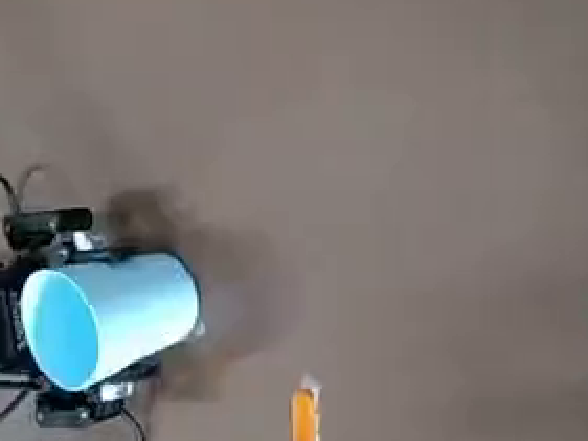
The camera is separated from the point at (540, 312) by 14 in.
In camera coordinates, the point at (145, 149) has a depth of 20 in.
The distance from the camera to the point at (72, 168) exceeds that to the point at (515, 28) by 10 in.
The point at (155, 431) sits 23 in from the camera.
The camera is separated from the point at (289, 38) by 17 in.
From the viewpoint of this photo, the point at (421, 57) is 14 in away.
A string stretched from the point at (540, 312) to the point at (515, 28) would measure 5 in.
